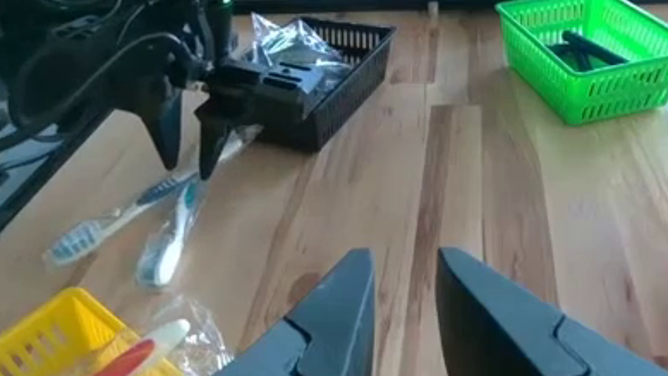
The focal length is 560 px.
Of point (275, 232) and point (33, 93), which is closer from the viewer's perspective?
point (33, 93)

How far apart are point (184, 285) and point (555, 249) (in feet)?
0.781

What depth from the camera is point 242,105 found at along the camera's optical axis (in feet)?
1.204

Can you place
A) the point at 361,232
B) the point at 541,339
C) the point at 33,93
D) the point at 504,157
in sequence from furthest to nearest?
1. the point at 504,157
2. the point at 361,232
3. the point at 33,93
4. the point at 541,339

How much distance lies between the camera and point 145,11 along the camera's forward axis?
31.7 centimetres

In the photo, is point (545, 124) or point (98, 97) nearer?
point (98, 97)

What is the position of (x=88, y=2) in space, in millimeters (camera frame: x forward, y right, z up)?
(291, -128, 97)

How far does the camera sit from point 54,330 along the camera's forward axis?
29.1 cm

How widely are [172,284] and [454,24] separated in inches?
16.85

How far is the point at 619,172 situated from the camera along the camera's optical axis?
0.393 m

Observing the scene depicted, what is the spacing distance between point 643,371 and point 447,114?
0.435m

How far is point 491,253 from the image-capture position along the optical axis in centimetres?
35.0

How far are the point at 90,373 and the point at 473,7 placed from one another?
55.6cm

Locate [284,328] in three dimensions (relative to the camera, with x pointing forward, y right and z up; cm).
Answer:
(7.1, -0.6, -1.8)

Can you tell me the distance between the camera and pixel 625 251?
13.26 inches

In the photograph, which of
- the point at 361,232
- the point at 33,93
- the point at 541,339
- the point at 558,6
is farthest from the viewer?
the point at 558,6

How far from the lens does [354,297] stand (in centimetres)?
8.0

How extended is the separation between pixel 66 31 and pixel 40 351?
16.4 cm

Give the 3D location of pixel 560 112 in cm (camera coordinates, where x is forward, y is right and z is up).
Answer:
(44.7, 18.8, 6.2)

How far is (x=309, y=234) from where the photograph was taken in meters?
0.386

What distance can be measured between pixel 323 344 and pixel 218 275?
1.021 ft

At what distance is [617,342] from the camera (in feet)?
0.952
